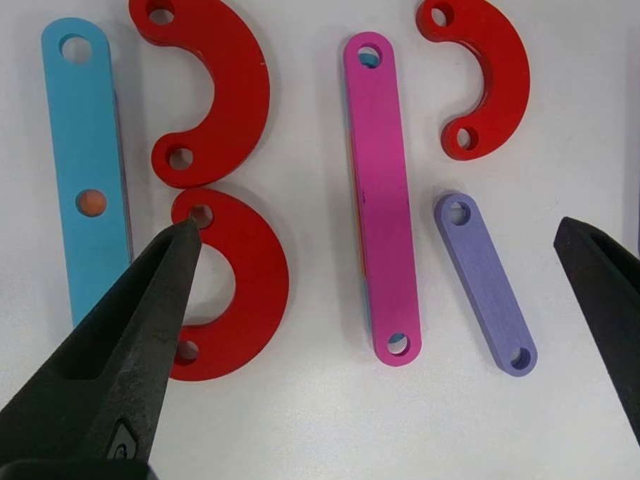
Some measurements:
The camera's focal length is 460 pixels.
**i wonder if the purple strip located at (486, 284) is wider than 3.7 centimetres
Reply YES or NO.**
NO

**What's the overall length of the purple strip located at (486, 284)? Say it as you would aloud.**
nine centimetres

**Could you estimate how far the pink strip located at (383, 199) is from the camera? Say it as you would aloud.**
eighteen centimetres

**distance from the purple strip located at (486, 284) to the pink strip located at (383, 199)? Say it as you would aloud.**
six centimetres

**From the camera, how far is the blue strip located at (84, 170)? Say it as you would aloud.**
fifteen centimetres

